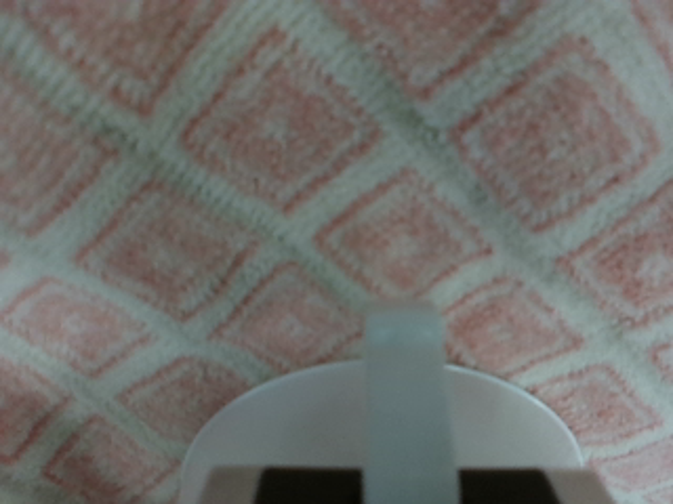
How far does the point at (318, 30) lie from the point of view of this shot? Use cm. Number only.
Answer:
6.9
I need to know which of the point at (308, 286) and the point at (306, 22) is farther from the camera.
Answer:
point at (308, 286)
At what distance from the camera does the point at (343, 169) appear? Use cm. Number only.
Answer:
7.8
